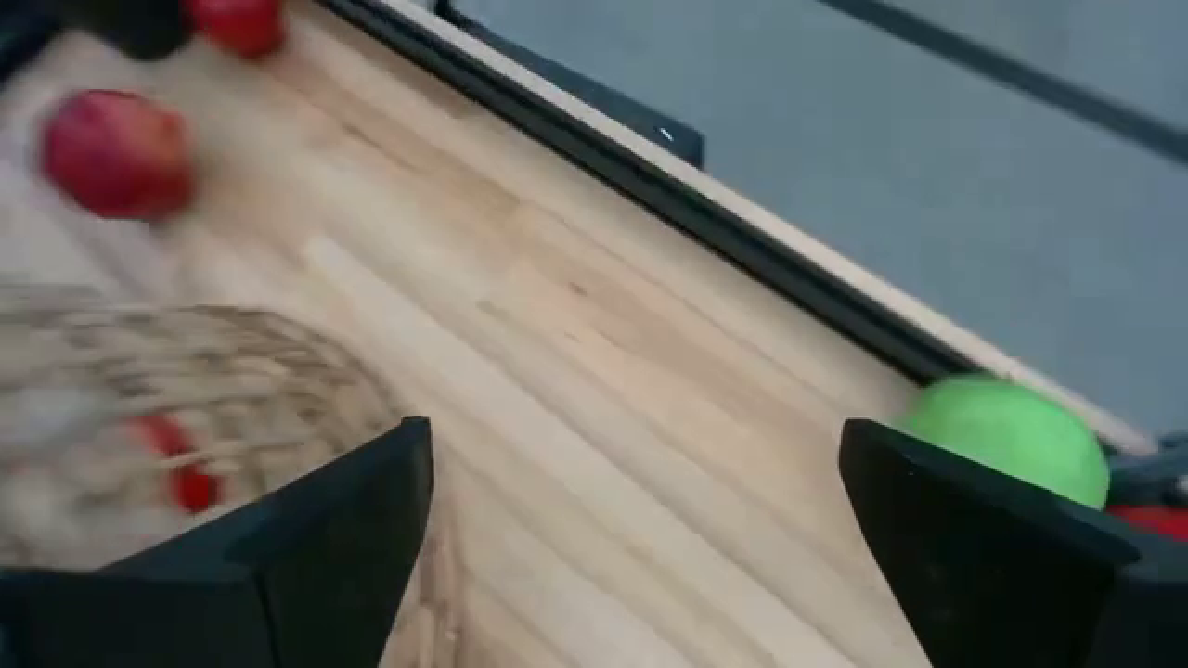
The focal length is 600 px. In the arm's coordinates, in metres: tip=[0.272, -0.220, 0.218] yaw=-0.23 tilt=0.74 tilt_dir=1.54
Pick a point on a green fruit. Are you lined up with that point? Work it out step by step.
Green fruit: pixel (979, 416)
Spot straight below the gripper: (684, 523)
Error right in the picture: about 0.121 m
Error up in the picture: about 0.035 m
Picture right, in the arm's axes = (cos(yaw), sin(yaw)) = (cos(-0.23), sin(-0.23)) = (0.974, -0.228)
Picture up, in the arm's axes = (-sin(yaw), cos(yaw)) = (0.228, 0.974)
Move = error right * picture right + error up * picture up = 0.121 * (0.974, -0.228) + 0.035 * (0.228, 0.974) = (0.126, 0.007) m
Target = tip + move = (0.272, -0.220) + (0.126, 0.007) = (0.398, -0.213) m
Length of the move = sqrt(0.126^2 + 0.007^2) = 0.126 m
Lined up (within 0.02 m)? 0.126 >= 0.02, so no
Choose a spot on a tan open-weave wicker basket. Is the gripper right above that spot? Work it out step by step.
Tan open-weave wicker basket: pixel (273, 399)
Spot straight below the gripper: (684, 523)
Error right in the picture: about -0.233 m
Error up in the picture: about 0.068 m
Picture right, in the arm's axes = (cos(yaw), sin(yaw)) = (cos(-0.23), sin(-0.23)) = (0.974, -0.228)
Picture up, in the arm's axes = (-sin(yaw), cos(yaw)) = (0.228, 0.974)
Move = error right * picture right + error up * picture up = -0.233 * (0.974, -0.228) + 0.068 * (0.228, 0.974) = (-0.211, 0.119) m
Target = tip + move = (0.272, -0.220) + (-0.211, 0.119) = (0.061, -0.101) m
Length of the move = sqrt((-0.211)^2 + 0.119^2) = 0.242 m
Lined up (within 0.02 m)? 0.242 >= 0.02, so no
